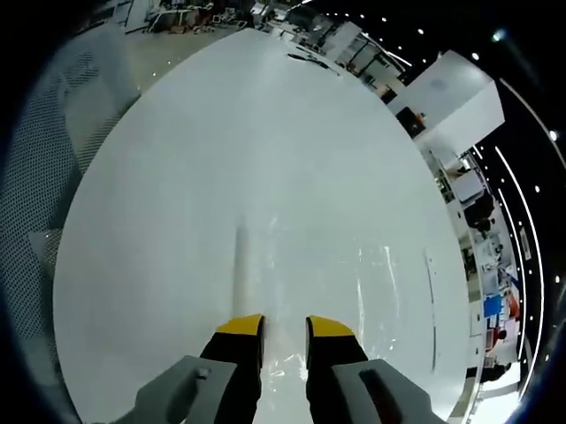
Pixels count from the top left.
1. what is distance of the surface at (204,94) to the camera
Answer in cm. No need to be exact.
Approximately 21 centimetres.
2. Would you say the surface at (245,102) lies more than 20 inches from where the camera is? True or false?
False.
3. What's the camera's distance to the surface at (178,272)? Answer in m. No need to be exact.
Approximately 0.12 metres.
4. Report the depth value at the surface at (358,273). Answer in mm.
Approximately 206 millimetres.
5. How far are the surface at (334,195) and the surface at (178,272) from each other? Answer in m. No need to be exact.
Approximately 0.20 metres.
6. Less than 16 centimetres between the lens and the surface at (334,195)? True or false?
False.
